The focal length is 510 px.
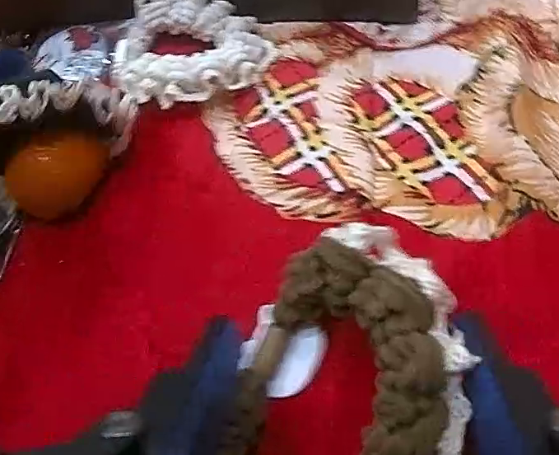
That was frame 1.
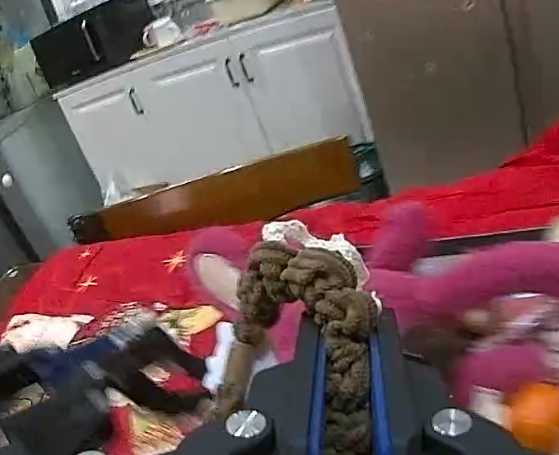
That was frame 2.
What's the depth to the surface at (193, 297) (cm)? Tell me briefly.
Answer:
The depth is 47.9 centimeters.
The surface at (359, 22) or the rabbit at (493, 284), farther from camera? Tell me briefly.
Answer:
I'd go with the surface at (359, 22).
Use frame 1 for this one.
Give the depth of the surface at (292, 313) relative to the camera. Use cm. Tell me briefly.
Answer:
12.3 centimeters, roughly.
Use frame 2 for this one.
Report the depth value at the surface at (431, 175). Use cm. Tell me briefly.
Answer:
Maybe 130.4 centimeters.
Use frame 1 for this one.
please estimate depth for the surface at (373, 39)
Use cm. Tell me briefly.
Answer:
Roughly 18.1 centimeters.
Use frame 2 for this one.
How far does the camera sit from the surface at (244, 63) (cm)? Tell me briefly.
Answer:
Around 169.2 centimeters.
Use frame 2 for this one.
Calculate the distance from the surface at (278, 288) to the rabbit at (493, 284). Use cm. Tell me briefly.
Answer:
Roughly 15.0 centimeters in a straight line.
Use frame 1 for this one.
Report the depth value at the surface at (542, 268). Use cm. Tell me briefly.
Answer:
Somewhere near 12.1 centimeters.
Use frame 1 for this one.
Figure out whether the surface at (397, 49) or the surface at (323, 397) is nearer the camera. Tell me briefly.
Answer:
It's the surface at (323, 397).
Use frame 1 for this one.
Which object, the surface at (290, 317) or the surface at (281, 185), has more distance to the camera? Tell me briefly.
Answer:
Farther: the surface at (281, 185)
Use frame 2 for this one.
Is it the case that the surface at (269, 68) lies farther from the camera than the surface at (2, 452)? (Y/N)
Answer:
Y
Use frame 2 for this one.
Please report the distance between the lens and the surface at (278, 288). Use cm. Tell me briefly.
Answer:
Estimated at 11.9 centimeters.
